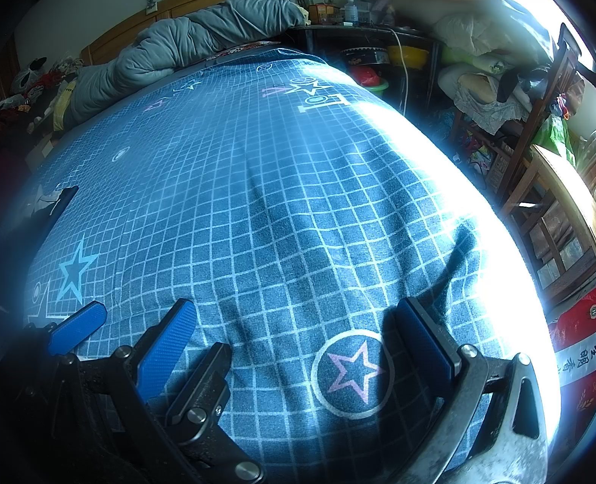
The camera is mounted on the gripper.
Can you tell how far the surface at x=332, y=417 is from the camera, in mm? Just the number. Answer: 82
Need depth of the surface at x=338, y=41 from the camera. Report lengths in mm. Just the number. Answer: 749
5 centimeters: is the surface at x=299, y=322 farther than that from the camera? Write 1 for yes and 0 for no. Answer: 1
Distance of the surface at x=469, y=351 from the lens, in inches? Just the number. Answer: 2.4
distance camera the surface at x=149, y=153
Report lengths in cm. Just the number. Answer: 24.5
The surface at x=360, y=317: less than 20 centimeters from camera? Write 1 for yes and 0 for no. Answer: 1
